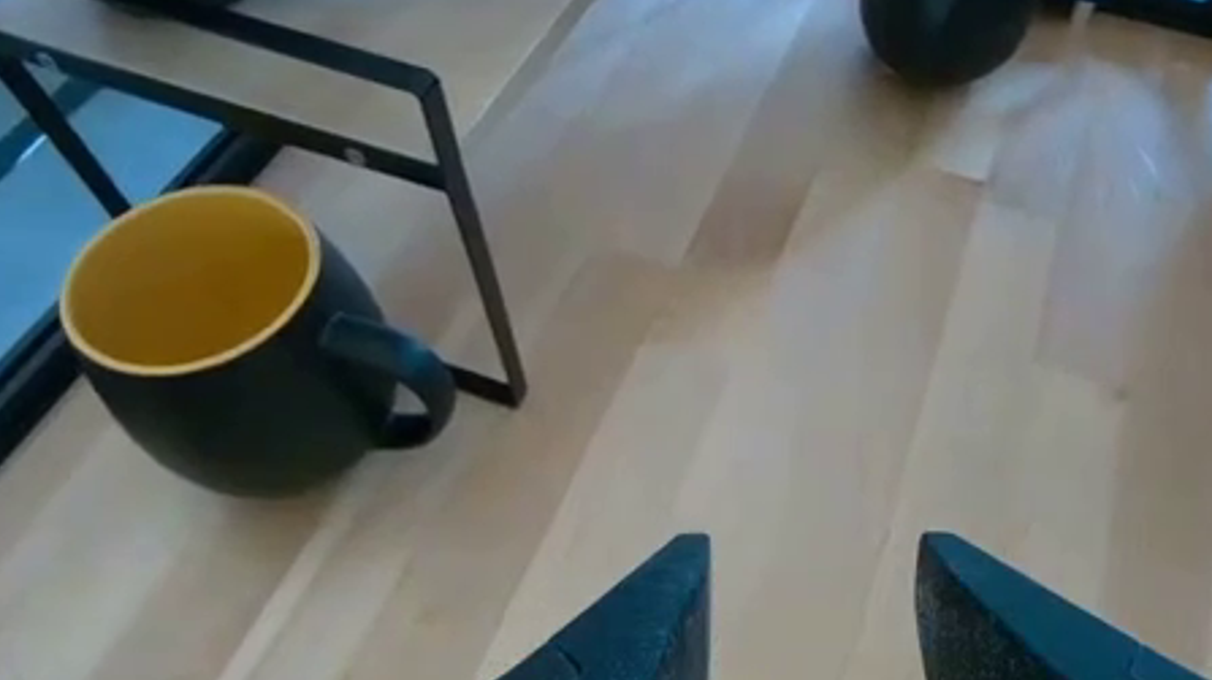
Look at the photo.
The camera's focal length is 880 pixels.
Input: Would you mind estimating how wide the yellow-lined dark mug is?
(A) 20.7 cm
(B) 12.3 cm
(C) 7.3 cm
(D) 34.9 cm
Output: (B)
